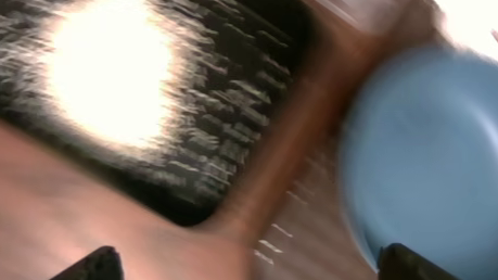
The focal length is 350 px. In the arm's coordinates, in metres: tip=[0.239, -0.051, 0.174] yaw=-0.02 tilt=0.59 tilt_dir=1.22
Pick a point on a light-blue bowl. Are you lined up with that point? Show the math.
Light-blue bowl: pixel (456, 177)
Spot straight below the gripper: (194, 205)
Error right in the image ~ 0.237 m
Error up in the image ~ 0.024 m
Image right, in the arm's axes = (cos(yaw), sin(yaw)) = (cos(-0.02), sin(-0.02)) = (1.000, -0.020)
Image up, in the arm's axes = (-sin(yaw), cos(yaw)) = (0.020, 1.000)
Move = error right * image right + error up * image up = 0.237 * (1.000, -0.020) + 0.024 * (0.020, 1.000) = (0.237, 0.019) m
Target = tip + move = (0.239, -0.051) + (0.237, 0.019) = (0.476, -0.032) m
Length of the move = sqrt(0.237**2 + 0.019**2) = 0.238 m
Lined up (within 0.02 m)? 0.238 >= 0.02, so no
